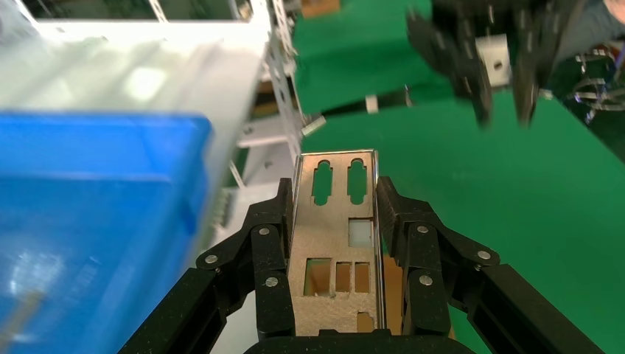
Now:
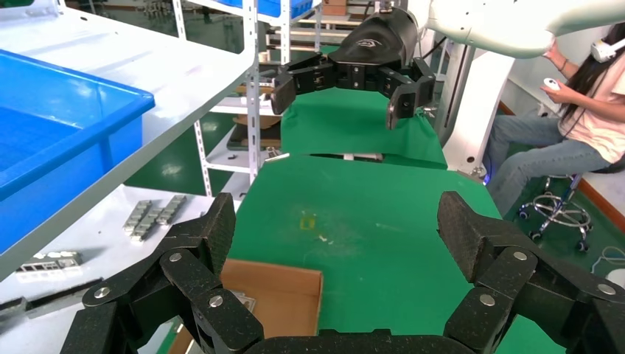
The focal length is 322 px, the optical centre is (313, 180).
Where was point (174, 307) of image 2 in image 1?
on the gripper
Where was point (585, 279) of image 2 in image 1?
on the gripper
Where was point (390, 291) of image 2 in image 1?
[502, 252]
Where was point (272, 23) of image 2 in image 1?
out of view
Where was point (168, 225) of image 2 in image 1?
[222, 229]
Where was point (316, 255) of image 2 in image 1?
hidden
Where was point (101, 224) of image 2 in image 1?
hidden
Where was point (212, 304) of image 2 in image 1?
on the gripper
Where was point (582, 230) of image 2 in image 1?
out of view
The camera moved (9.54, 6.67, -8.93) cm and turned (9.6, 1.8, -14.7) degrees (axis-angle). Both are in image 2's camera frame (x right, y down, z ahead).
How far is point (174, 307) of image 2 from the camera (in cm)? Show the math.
Same point in image 1: it moves with the camera, so can't triangulate
Depth by eye ≈ 10.4 cm
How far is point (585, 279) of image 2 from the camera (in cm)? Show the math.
Same point in image 1: it moves with the camera, so can't triangulate
Depth by eye ≈ 9.5 cm
